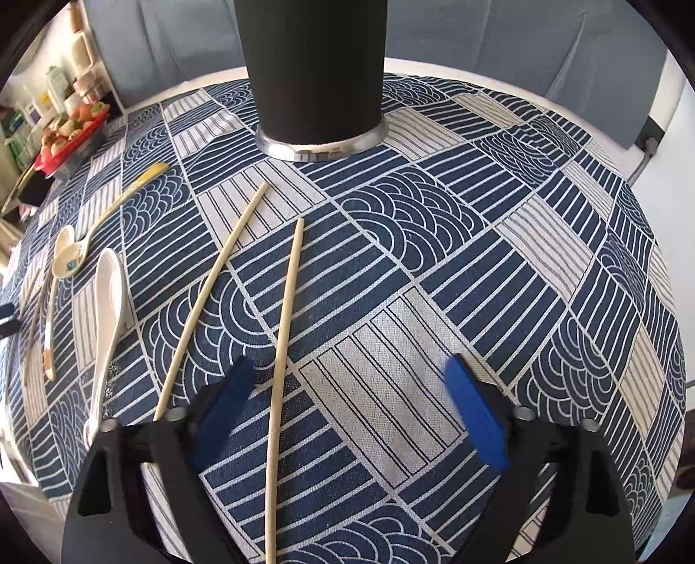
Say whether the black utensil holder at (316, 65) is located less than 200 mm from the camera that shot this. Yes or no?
yes
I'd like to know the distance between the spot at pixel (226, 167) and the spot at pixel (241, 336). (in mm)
145 mm
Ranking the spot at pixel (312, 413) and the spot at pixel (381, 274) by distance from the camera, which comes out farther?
the spot at pixel (381, 274)
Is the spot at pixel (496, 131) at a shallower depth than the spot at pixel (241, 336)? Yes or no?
no
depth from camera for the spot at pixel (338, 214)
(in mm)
158 mm
